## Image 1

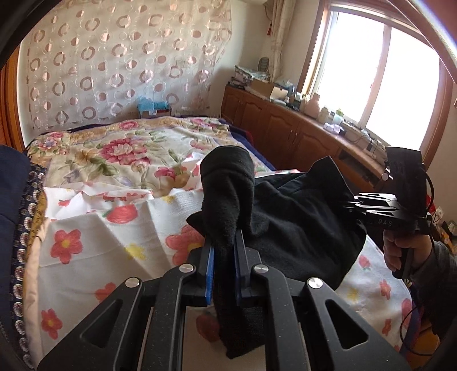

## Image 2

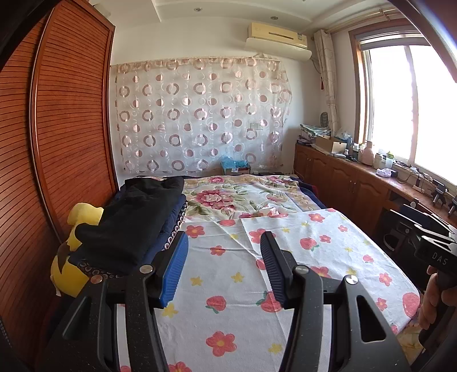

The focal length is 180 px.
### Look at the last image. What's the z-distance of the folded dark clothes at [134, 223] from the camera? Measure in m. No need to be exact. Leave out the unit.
0.27

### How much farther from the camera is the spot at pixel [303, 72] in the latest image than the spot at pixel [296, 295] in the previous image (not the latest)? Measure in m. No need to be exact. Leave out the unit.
1.69

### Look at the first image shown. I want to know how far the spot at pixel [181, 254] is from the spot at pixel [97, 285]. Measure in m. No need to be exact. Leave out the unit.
0.11

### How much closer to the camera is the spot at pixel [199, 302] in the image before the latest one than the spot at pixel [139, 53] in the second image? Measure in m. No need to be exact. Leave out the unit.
1.36

